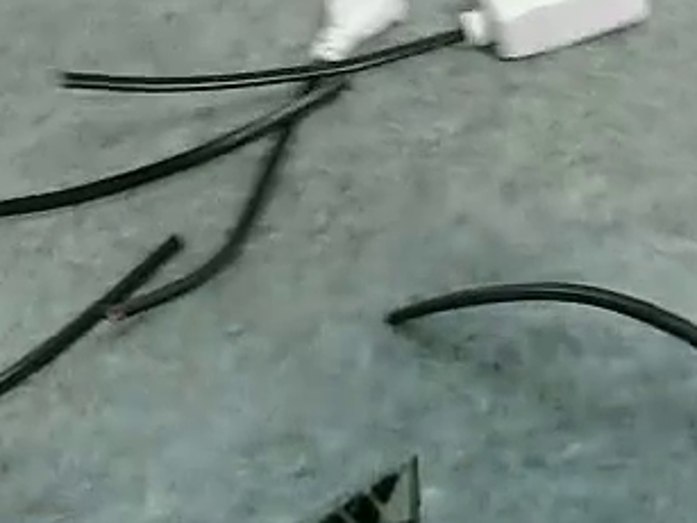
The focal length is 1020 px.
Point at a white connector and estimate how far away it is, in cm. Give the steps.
Pixel: (364, 7)
Edges: (325, 19), (402, 19)
Size in the image = 402 − 325 = 77 px
Actual size ≈ 2.7 cm
Depth = focal length × actual size / size in the image = 1020 × 2.7 / 77 = 35.8 cm
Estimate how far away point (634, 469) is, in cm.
23.2
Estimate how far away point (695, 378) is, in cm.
24.4
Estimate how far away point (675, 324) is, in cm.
23.0
